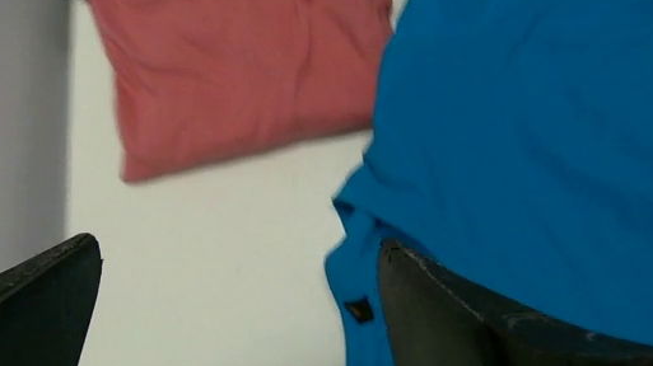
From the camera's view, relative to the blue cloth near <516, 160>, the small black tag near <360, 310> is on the left.
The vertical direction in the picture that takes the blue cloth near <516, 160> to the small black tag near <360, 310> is down.
